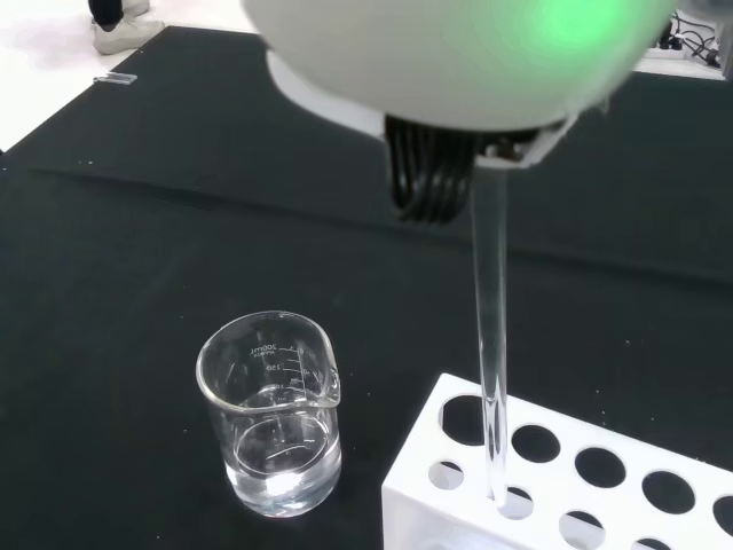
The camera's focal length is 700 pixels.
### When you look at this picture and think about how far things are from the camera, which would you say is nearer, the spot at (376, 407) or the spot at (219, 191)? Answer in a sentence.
I'd say the spot at (376, 407).

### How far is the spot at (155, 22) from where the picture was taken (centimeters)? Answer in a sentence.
It's 286.6 centimetres away.

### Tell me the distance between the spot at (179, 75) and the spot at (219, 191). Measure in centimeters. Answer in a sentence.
I get 24.8 centimetres.

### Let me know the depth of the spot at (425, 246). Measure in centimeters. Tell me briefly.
Roughly 56.2 centimetres from the viewpoint.

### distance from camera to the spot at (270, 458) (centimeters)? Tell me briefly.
About 35.5 centimetres from the camera.

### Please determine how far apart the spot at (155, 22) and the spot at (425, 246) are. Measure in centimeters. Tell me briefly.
Roughly 267.6 centimetres.

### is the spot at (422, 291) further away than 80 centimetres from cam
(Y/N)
N

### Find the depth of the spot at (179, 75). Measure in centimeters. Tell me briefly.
Roughly 80.5 centimetres from the viewpoint.

